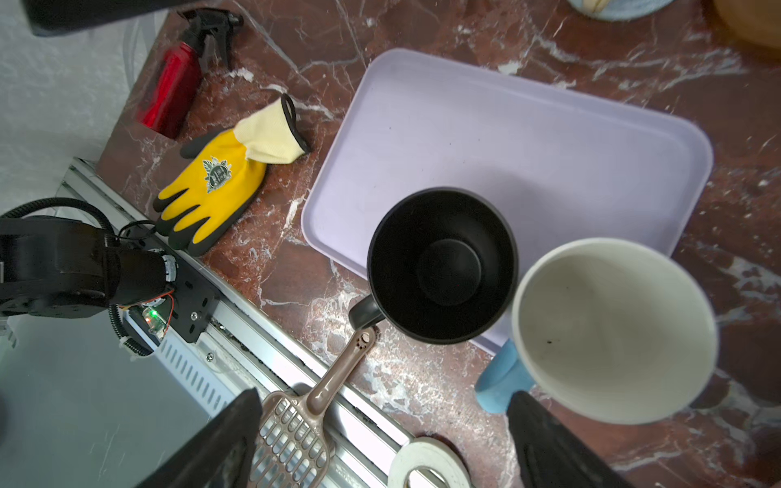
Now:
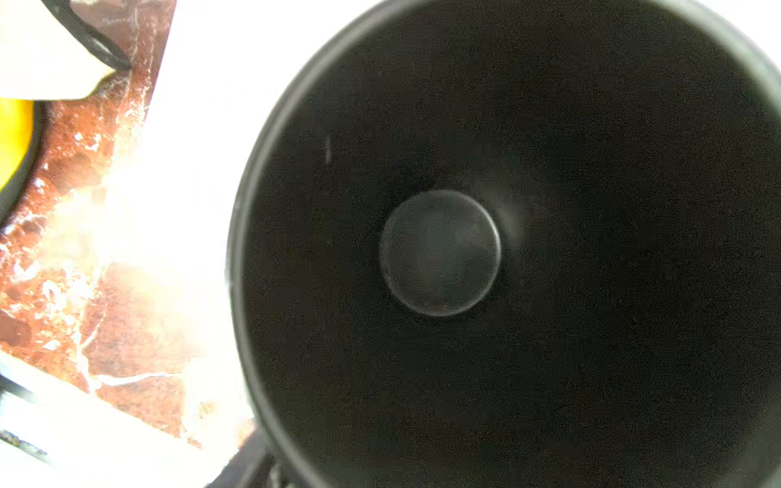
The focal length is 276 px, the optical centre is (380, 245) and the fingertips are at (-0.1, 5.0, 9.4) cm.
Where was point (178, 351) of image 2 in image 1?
[307, 292]
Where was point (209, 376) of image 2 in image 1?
[320, 309]
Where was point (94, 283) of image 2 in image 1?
[273, 251]
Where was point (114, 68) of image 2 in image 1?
[304, 150]
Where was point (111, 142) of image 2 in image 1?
[294, 184]
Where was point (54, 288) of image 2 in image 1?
[254, 251]
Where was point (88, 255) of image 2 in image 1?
[273, 237]
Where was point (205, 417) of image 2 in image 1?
[314, 329]
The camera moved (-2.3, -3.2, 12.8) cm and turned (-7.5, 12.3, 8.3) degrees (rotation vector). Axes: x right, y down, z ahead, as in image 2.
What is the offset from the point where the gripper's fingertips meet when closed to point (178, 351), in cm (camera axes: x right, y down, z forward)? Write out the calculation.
Match in image 1: (307, 292)
Lens distortion: small
Corrected for the turn = (307, 292) rotated by (7.5, -12.3, -8.3) degrees = (246, 273)
Shift in y = 273 - 351 = -78 px
Pixels from centre = 273 - 245 = 28 px
Depth = (focal length * move down - pixels from centre * move ahead) / shift = (276 * (-3.2) - 28 * 12.8) / (-78) = (-883.2 - 358.4) / (-78) = -1241.6 / (-78) = 15.9 cm
Right of the camera ~ -11.6 cm
Down from the camera ~ 5.7 cm
Offset = (right, down, depth) - fingertips = (-11.6, 5.7, 15.9) - (-0.1, 5.0, 9.4) = (-11.5, 0.7, 6.5) cm
Between the fingers? no
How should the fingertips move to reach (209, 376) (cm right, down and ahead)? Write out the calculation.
Match in image 1: (320, 309)
Lens distortion: small
Corrected for the turn = (320, 309) rotated by (7.5, -12.3, -8.3) degrees = (264, 288)
Shift in y = 288 - 376 = -88 px
Pixels from centre = 288 - 245 = 43 px
Depth = (focal length * move down - pixels from centre * move ahead) / shift = (276 * (-3.2) - 43 * 12.8) / (-88) = (-883.2 - 550.4) / (-88) = -1433.6 / (-88) = 16.3 cm
Right of the camera ~ -10.1 cm
Down from the camera ~ 7.2 cm
Offset = (right, down, depth) - fingertips = (-10.1, 7.2, 16.3) - (-0.1, 5.0, 9.4) = (-10.0, 2.2, 6.9) cm
Between the fingers? no
